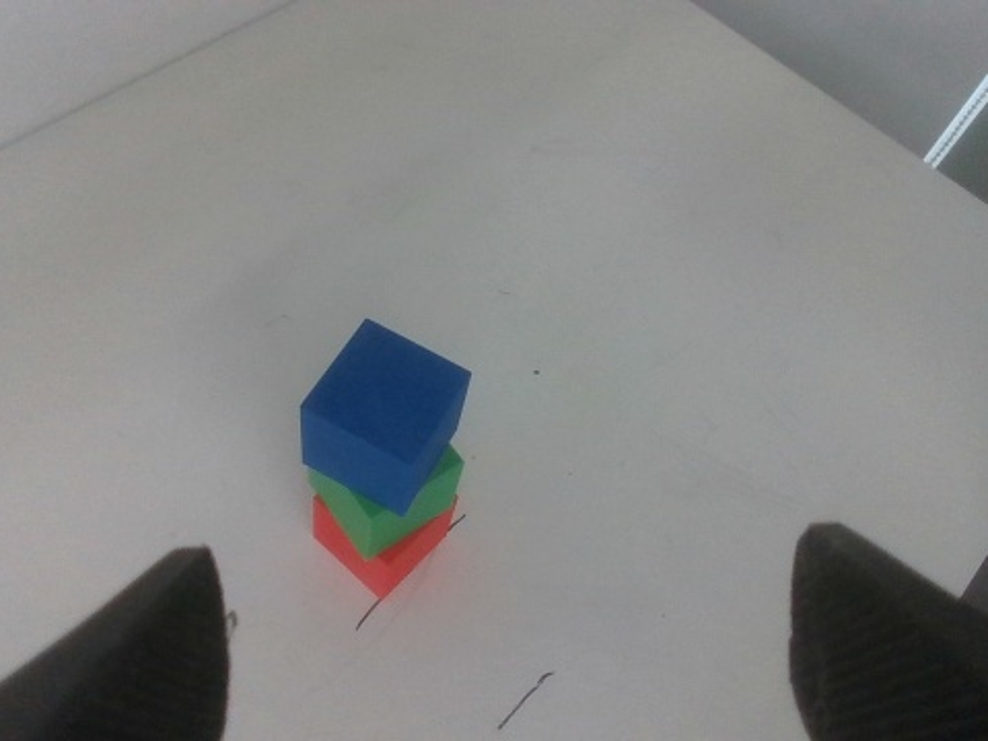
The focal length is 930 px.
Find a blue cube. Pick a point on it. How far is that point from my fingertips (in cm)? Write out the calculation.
Where the fingertips would meet: pixel (514, 613), depth ≈ 11.9 cm
Blue cube: pixel (381, 408), depth ≈ 37.0 cm
Forward = object depth - fingertip depth = 37.0 - 11.9 = 25.1 cm
Right of the fingertips ≈ -4.4 cm
Down from the fingertips ≈ -1.6 cm
Total distance = √(forward² + right² + down²) = √(25.1² + (-4.4)² + (-1.6)²) = 25.5 cm
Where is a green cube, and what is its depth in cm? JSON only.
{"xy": [371, 523], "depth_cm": 40.8}
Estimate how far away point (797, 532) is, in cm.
53.5
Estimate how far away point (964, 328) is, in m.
0.638
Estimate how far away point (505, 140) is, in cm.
69.6
